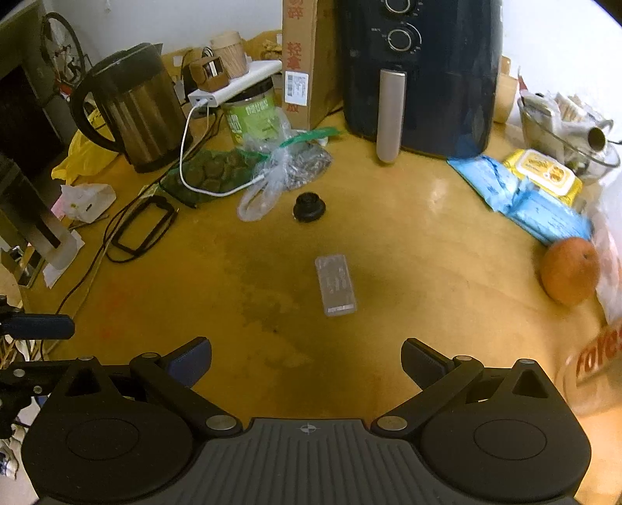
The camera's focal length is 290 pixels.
The breadth of the black knob near (308, 207) is about 0.041 metres.
Measured from the camera, the air fryer near (420, 74) is 0.302 metres away.
From the lens, the kettle near (132, 109) is about 0.425 metres away.
The camera depth at the black knob near (308, 207) is 0.354 metres.
